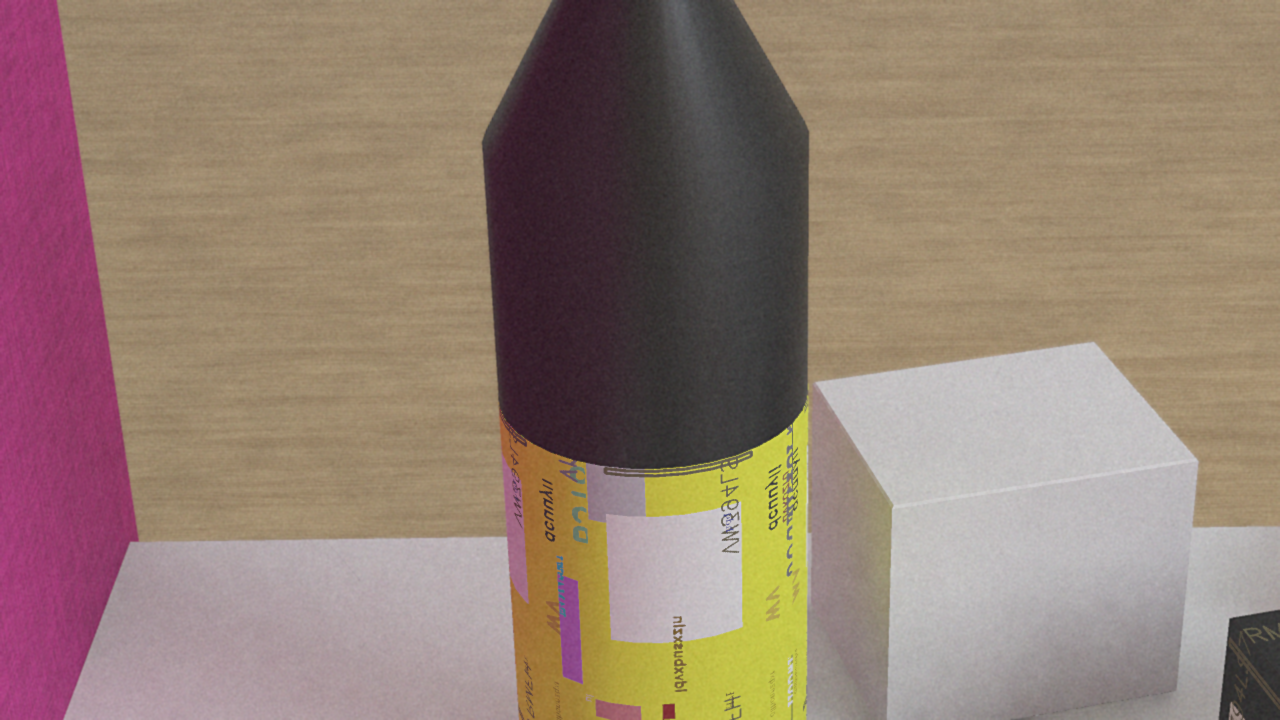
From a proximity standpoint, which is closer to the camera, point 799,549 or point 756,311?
point 756,311

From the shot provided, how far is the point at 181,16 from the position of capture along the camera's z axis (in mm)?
3149

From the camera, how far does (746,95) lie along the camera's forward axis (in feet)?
2.029

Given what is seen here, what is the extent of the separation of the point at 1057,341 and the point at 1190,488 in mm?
1546

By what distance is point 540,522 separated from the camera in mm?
669

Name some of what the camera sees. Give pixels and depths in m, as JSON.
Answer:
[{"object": "box", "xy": [999, 536], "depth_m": 0.759}]

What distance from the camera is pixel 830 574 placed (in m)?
0.827

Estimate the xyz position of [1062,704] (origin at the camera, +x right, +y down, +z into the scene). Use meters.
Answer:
(0.140, 0.114, 0.798)

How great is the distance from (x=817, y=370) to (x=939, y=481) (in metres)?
1.506

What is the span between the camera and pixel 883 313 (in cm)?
235.8

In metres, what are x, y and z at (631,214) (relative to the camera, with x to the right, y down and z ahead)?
(-0.002, -0.037, 0.609)

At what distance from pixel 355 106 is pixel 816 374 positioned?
85.0 cm

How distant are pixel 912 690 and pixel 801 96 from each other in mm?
2114

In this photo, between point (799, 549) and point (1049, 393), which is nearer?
point (799, 549)

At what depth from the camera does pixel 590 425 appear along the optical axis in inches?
25.28

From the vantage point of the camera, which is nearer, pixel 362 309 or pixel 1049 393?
pixel 1049 393

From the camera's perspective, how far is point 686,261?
2.023 ft

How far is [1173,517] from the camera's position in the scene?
772 millimetres
